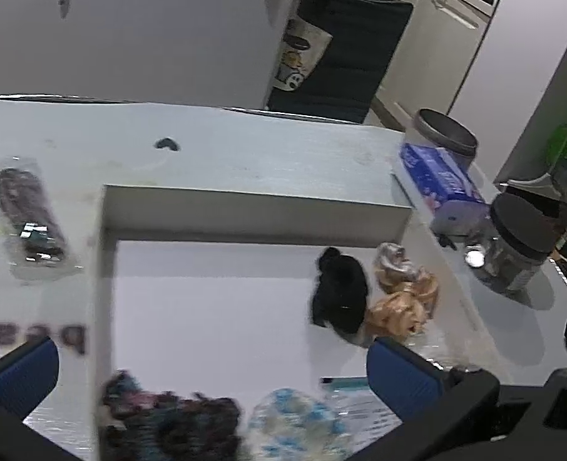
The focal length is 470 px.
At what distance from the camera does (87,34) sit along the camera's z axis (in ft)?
3.370

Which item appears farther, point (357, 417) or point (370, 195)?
point (370, 195)

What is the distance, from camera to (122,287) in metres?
0.357

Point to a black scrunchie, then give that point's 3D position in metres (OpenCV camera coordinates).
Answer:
(338, 297), at (0.048, 0.056, 0.395)

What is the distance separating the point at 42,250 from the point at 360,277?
0.273 m

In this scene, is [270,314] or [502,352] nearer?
[270,314]

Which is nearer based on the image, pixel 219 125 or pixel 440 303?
pixel 440 303

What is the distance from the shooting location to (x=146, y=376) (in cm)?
30.8

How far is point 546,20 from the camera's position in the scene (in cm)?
148.7

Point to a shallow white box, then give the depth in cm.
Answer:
(250, 206), 42.6 cm

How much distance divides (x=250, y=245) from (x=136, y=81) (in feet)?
2.968

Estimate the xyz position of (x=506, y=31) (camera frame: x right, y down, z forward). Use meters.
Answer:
(0.973, -0.826, 1.687)

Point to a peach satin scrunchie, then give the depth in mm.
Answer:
(401, 307), 394 mm

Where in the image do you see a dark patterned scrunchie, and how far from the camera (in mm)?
(176, 425), 241 mm

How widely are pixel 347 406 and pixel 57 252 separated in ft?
0.867

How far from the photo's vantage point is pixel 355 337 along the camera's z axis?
397mm

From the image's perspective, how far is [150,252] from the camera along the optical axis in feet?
1.298

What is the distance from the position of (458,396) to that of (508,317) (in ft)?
1.531

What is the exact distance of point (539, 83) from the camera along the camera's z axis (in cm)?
156.7

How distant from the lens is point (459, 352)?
401 millimetres

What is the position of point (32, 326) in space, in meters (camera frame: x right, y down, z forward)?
(-0.184, 0.072, 0.306)
